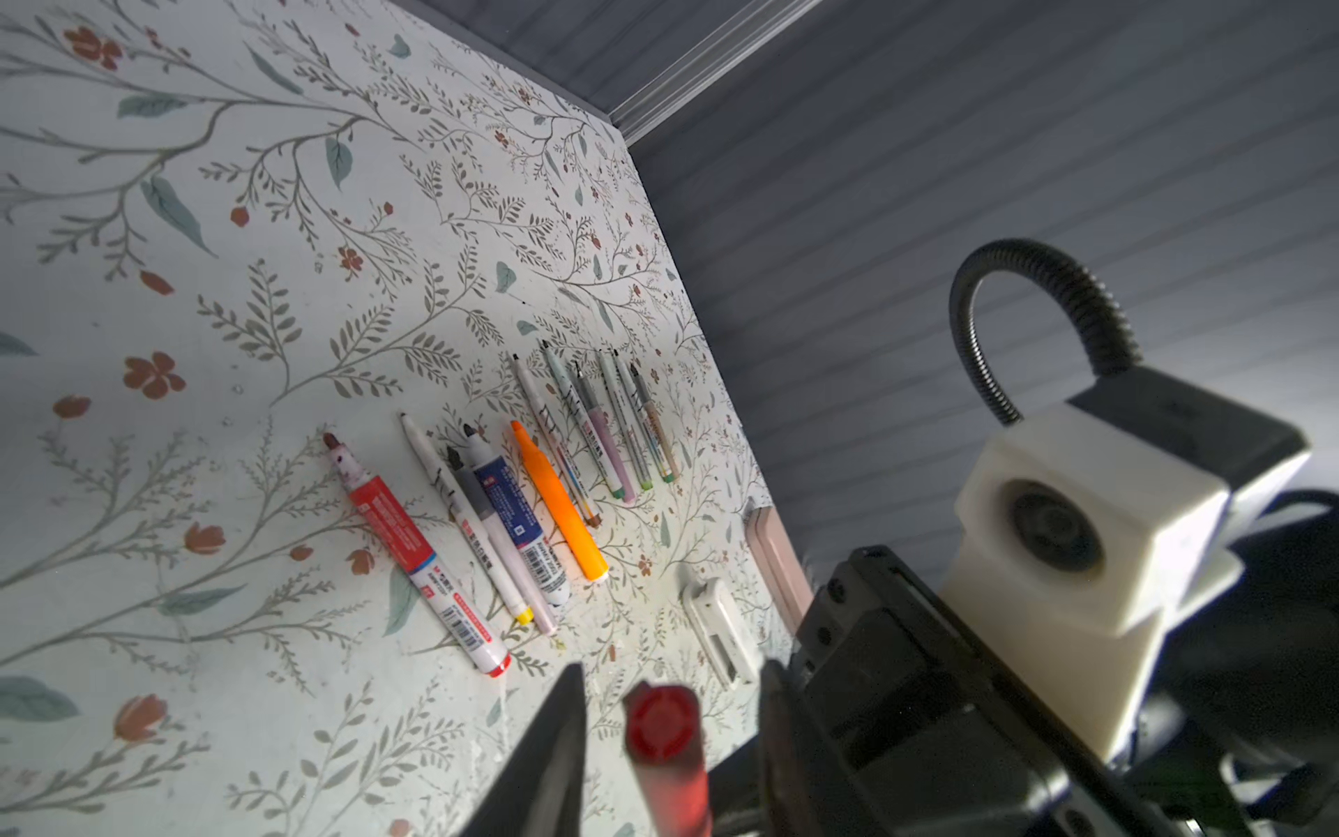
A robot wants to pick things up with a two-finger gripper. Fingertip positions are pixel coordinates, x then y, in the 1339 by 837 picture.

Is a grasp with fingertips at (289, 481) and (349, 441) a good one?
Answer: No

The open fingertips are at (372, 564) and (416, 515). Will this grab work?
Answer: Yes

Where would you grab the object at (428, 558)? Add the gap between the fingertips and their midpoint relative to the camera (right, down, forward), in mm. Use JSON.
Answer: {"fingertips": [[385, 593], [438, 540]], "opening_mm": 35, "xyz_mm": [-127, 68, 232]}

